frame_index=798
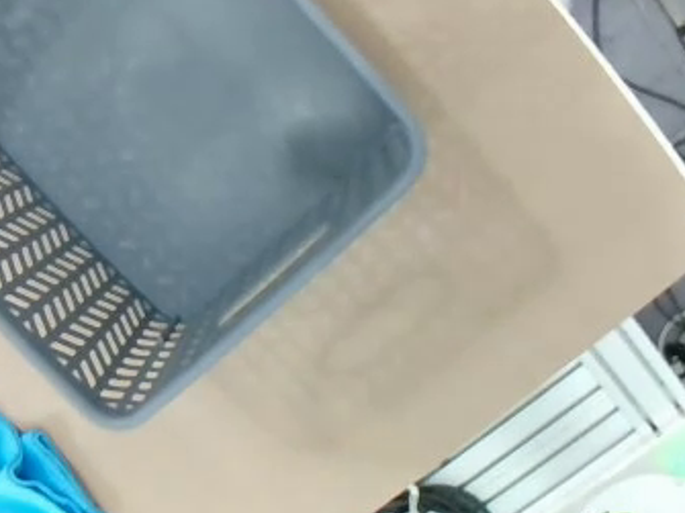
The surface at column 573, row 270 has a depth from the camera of 45 centimeters.
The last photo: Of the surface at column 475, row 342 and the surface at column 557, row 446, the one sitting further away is the surface at column 557, row 446.
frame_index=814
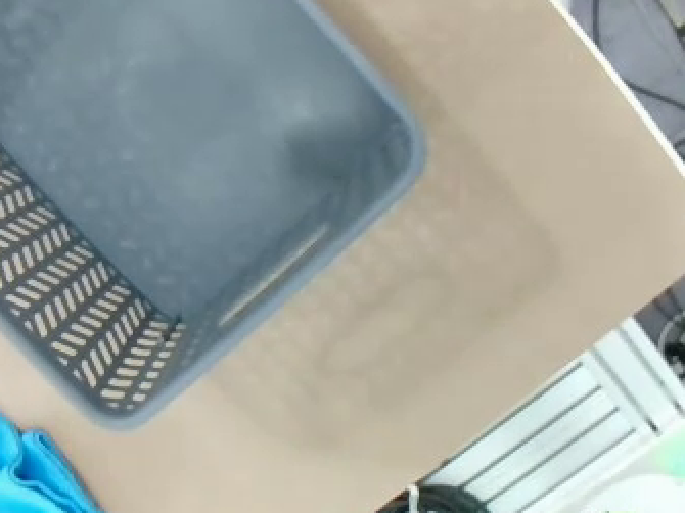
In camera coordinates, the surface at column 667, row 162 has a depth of 43 centimeters.
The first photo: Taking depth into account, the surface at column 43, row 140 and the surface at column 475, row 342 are 31 centimeters apart.
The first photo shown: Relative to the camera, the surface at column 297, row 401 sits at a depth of 49 centimeters.
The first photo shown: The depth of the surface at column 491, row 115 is 43 centimeters.
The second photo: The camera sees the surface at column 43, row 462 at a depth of 51 centimeters.
